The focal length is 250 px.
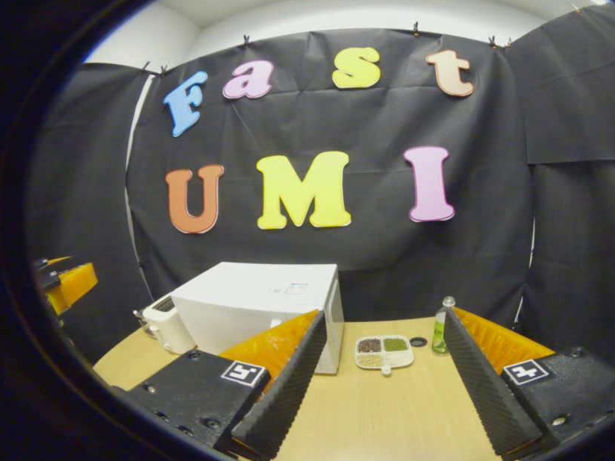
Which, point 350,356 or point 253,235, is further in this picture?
point 253,235

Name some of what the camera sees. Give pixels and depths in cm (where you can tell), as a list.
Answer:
- microwave (254,305): 48.6 cm
- white toaster (163,322)
- green bottle (440,316)
- small dark cap (419,341): 57.4 cm

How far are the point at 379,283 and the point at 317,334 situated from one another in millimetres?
737

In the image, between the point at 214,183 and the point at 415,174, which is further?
the point at 214,183

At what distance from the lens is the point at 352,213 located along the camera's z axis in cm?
80.0

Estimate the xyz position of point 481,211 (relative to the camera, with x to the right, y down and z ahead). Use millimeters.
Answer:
(611, -75, 681)

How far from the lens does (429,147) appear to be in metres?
0.696

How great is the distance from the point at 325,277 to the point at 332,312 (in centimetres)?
11.1

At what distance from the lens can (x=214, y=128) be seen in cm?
85.3

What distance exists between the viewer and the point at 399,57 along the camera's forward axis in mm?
678

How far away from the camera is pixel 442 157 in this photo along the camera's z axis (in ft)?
2.259

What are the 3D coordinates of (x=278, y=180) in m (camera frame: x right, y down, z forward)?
(-0.114, -0.203, 0.850)

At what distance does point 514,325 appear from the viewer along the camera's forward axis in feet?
2.295

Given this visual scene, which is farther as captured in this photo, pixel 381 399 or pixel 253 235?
pixel 253 235

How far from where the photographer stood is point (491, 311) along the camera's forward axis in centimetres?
71.9

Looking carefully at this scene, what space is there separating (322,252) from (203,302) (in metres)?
0.468

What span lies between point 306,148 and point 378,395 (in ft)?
2.901

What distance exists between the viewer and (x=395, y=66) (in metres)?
0.690
